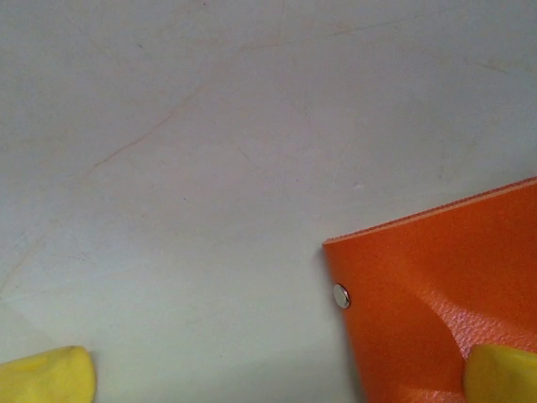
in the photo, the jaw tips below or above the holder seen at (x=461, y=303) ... below
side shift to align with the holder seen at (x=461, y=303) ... right by 45 millimetres
